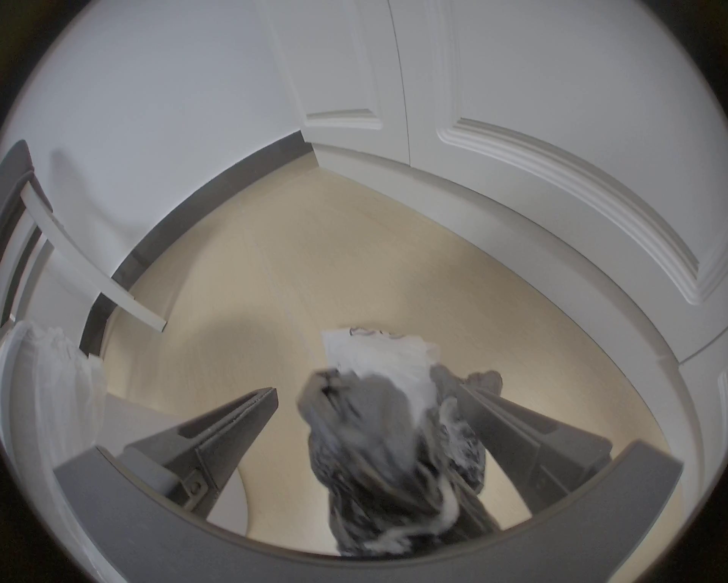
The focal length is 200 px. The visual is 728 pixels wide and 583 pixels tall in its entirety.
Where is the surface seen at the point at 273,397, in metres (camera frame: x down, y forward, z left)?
(0.052, 0.085, 0.045)

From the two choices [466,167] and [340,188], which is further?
[340,188]

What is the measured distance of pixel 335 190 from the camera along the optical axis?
42.1cm

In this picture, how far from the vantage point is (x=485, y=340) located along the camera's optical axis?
188 millimetres

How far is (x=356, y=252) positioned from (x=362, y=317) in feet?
0.359

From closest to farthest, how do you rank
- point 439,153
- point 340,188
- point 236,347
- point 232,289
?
point 439,153
point 236,347
point 232,289
point 340,188

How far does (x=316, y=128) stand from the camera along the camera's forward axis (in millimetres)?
358

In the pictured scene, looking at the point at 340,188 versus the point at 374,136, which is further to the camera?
the point at 340,188

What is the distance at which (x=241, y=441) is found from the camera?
56 millimetres

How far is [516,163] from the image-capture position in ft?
0.402

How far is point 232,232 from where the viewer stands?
1.406ft

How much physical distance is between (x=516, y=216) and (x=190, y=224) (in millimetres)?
877

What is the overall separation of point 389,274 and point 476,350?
0.140m

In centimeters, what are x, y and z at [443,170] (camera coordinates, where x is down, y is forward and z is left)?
(-14.5, 20.1, -9.4)

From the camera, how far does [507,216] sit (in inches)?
6.83

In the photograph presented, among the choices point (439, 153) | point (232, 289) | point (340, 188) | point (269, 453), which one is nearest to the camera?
point (269, 453)

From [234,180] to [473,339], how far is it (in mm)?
808

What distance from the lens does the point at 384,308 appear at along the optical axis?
9.22 inches

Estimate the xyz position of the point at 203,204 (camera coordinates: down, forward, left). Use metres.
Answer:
(-0.309, 0.532, 0.562)

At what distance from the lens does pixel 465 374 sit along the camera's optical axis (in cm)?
17.5

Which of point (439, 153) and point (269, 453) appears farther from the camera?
point (439, 153)

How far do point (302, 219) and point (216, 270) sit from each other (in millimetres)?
214

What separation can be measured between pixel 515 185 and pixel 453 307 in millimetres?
143
